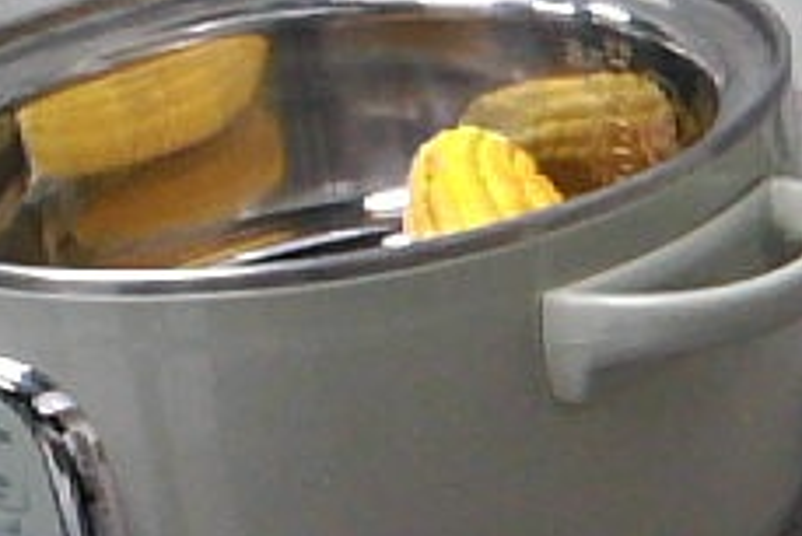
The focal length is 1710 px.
the yellow corn located at 162,103 estimated length (inches): 3.0
the yellow corn located at 162,103 est. width (inches): 1.0
camera-to-yellow corn located at 162,103 distance (inches): 20.0
